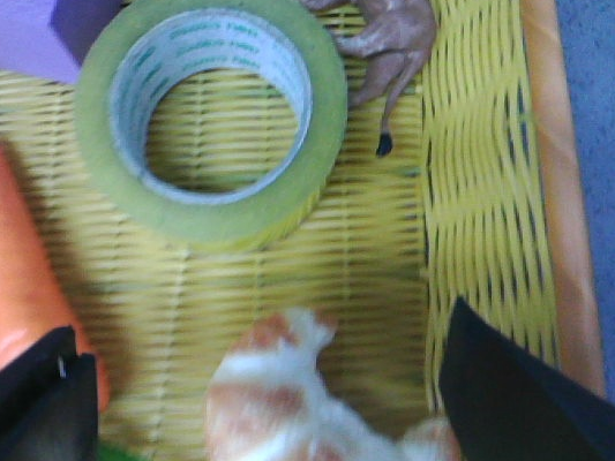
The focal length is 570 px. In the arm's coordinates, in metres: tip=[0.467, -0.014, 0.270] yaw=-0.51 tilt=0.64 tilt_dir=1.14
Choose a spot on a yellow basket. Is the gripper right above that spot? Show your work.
Yellow basket: pixel (422, 227)
Where the gripper would land: (284, 367)
Offset right in the picture ≈ 0.065 m
Offset up in the picture ≈ 0.062 m
Picture right, in the arm's axes = (cos(yaw), sin(yaw)) = (cos(-0.51), sin(-0.51)) = (0.873, -0.488)
Picture up, in the arm's axes = (-sin(yaw), cos(yaw)) = (0.488, 0.873)
Move = offset right * picture right + offset up * picture up = 0.065 * (0.873, -0.488) + 0.062 * (0.488, 0.873) = (0.087, 0.022) m
Target = tip + move = (0.467, -0.014) + (0.087, 0.022) = (0.554, 0.008) m
Distance to move = sqrt(0.087^2 + 0.022^2) = 0.090 m
Lined up (within 0.02 m)? 0.090 >= 0.02, so no
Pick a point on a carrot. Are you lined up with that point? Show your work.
Carrot: pixel (28, 305)
Where the gripper would land: (284, 367)
Offset right in the picture ≈ -0.101 m
Offset up in the picture ≈ 0.026 m
Picture right, in the arm's axes = (cos(yaw), sin(yaw)) = (cos(-0.51), sin(-0.51)) = (0.873, -0.488)
Picture up, in the arm's axes = (-sin(yaw), cos(yaw)) = (0.488, 0.873)
Move = offset right * picture right + offset up * picture up = -0.101 * (0.873, -0.488) + 0.026 * (0.488, 0.873) = (-0.075, 0.072) m
Target = tip + move = (0.467, -0.014) + (-0.075, 0.072) = (0.392, 0.058) m
Distance to move = sqrt((-0.075)^2 + 0.072^2) = 0.104 m
Lined up (within 0.02 m)? 0.104 >= 0.02, so no
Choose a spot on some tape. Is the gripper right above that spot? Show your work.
Tape: pixel (196, 25)
Where the gripper would land: (284, 367)
Offset right in the picture ≈ -0.033 m
Offset up in the picture ≈ 0.142 m
Picture right, in the arm's axes = (cos(yaw), sin(yaw)) = (cos(-0.51), sin(-0.51)) = (0.873, -0.488)
Picture up, in the arm's axes = (-sin(yaw), cos(yaw)) = (0.488, 0.873)
Move = offset right * picture right + offset up * picture up = -0.033 * (0.873, -0.488) + 0.142 * (0.488, 0.873) = (0.040, 0.140) m
Target = tip + move = (0.467, -0.014) + (0.040, 0.140) = (0.507, 0.126) m
Distance to move = sqrt(0.040^2 + 0.140^2) = 0.146 m
Lined up (within 0.02 m)? 0.146 >= 0.02, so no
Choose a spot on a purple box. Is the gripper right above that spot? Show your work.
Purple box: pixel (28, 8)
Where the gripper would land: (284, 367)
Offset right in the picture ≈ -0.097 m
Offset up in the picture ≈ 0.141 m
Picture right, in the arm's axes = (cos(yaw), sin(yaw)) = (cos(-0.51), sin(-0.51)) = (0.873, -0.488)
Picture up, in the arm's axes = (-sin(yaw), cos(yaw)) = (0.488, 0.873)
Move = offset right * picture right + offset up * picture up = -0.097 * (0.873, -0.488) + 0.141 * (0.488, 0.873) = (-0.016, 0.170) m
Target = tip + move = (0.467, -0.014) + (-0.016, 0.170) = (0.451, 0.156) m
Distance to move = sqrt((-0.016)^2 + 0.170^2) = 0.171 m
Lined up (within 0.02 m)? 0.171 >= 0.02, so no
